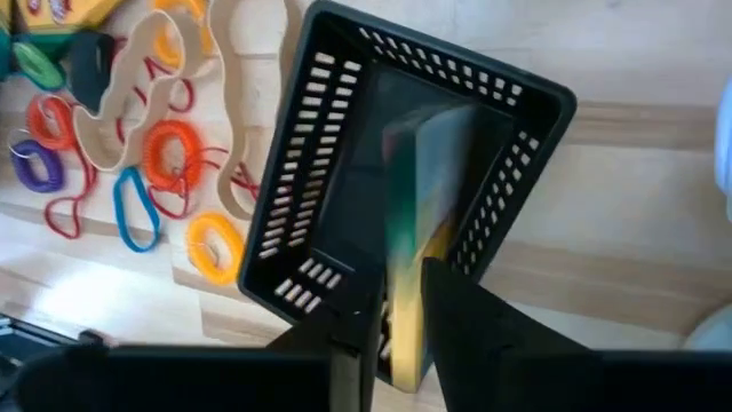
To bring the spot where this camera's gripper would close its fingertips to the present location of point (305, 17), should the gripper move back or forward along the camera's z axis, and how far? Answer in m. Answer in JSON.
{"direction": "forward", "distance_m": 0.044}

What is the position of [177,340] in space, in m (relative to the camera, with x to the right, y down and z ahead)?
(-0.166, 0.117, 0.325)

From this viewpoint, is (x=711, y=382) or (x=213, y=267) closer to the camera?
(x=711, y=382)

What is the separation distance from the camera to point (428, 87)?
0.639 ft

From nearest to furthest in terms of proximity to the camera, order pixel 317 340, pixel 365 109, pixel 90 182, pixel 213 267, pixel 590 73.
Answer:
1. pixel 317 340
2. pixel 590 73
3. pixel 365 109
4. pixel 213 267
5. pixel 90 182

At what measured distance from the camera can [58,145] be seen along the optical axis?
306 mm

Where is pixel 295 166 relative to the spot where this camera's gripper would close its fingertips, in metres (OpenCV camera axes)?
(-0.048, -0.040, 0.089)

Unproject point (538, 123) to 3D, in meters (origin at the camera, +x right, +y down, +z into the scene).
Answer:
(0.069, -0.034, 0.150)

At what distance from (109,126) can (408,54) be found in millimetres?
252

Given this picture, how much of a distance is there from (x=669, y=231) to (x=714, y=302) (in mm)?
40

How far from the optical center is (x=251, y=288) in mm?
205

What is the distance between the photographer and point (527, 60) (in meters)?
0.18

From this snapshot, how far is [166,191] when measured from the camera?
0.923 ft

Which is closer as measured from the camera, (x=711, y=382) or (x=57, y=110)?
(x=711, y=382)

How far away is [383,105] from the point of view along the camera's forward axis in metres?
0.21

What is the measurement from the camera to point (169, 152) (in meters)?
0.27

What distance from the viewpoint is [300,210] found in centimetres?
21.8

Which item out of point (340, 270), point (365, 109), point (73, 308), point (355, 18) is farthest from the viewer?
point (73, 308)

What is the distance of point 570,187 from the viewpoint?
184 mm

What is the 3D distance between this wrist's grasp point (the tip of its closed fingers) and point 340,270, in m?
0.13

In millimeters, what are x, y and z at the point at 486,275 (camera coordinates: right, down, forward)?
(68, 38, 210)

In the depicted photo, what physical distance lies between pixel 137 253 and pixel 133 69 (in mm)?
150

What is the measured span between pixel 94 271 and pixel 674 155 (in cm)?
43.8

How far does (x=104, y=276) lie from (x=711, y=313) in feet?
1.43

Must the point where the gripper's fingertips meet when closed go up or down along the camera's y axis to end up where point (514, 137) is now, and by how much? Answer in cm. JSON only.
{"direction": "up", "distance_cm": 5.2}

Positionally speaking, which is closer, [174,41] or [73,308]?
[174,41]

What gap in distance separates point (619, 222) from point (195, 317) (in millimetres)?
308
